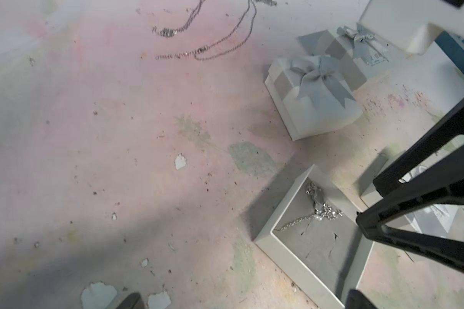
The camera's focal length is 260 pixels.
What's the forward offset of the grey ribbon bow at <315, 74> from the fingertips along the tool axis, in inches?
7.3
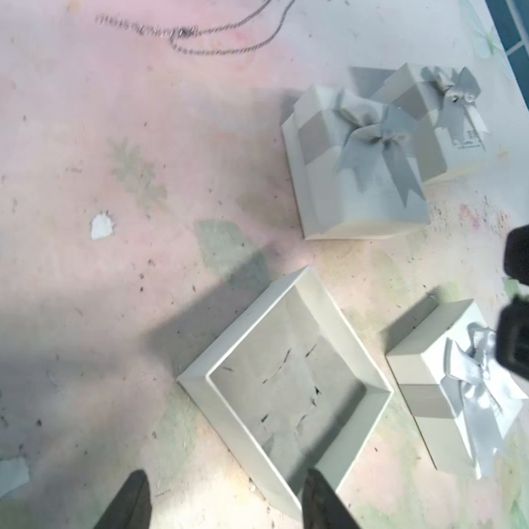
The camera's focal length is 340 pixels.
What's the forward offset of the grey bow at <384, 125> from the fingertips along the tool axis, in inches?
5.6
